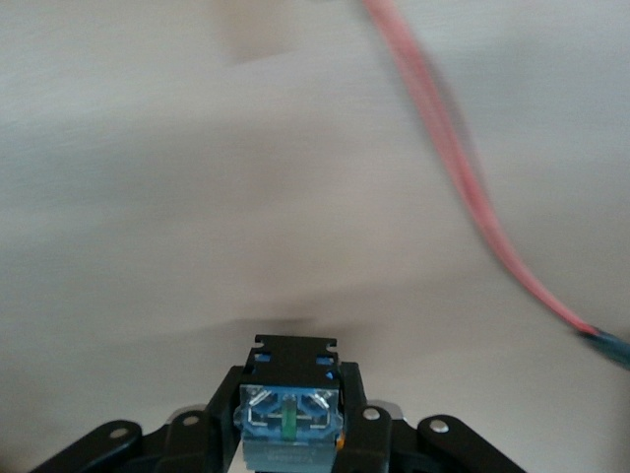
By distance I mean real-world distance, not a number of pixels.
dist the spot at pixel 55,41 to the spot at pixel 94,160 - 4cm
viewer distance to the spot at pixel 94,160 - 14cm
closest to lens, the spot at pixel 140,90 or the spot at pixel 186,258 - the spot at pixel 140,90
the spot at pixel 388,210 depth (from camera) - 16cm
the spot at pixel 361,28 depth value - 13cm
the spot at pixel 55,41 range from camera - 13cm
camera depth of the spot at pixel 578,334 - 19cm
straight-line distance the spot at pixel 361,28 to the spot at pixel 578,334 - 17cm
